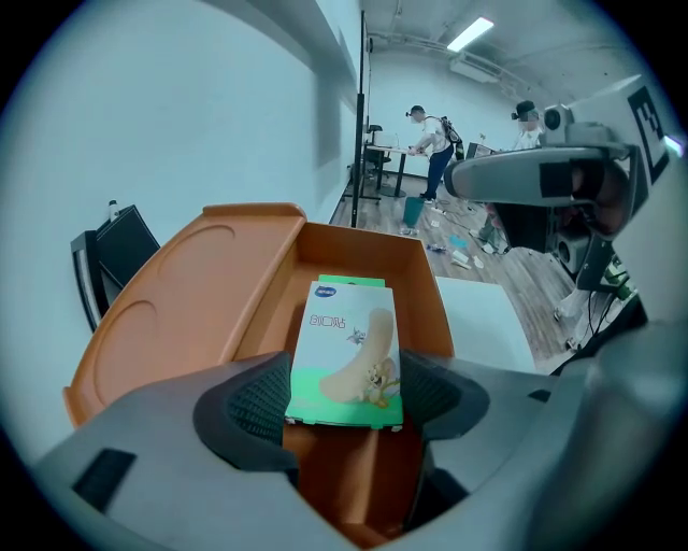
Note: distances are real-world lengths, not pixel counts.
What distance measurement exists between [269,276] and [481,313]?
0.241 metres

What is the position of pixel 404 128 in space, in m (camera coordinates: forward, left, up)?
(3.170, -1.466, 3.746)

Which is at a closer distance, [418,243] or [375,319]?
[375,319]

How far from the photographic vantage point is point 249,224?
15.2 cm

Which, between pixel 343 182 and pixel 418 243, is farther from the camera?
pixel 343 182

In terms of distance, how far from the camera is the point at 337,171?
1899 millimetres

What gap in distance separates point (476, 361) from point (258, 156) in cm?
78.6

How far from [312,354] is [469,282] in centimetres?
23.5

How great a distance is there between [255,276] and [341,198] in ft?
9.084

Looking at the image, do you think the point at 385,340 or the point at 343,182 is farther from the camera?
the point at 343,182

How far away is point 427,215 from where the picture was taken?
233.5 centimetres

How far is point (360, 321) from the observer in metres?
0.108

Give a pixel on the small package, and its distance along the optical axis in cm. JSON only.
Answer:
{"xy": [347, 350], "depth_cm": 9.8}

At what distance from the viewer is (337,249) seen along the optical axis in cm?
19.2

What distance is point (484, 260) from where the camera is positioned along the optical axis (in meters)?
1.642

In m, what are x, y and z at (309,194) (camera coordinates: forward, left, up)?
(1.095, 0.278, 0.592)

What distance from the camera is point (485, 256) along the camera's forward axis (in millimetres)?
1696

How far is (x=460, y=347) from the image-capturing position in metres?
0.143
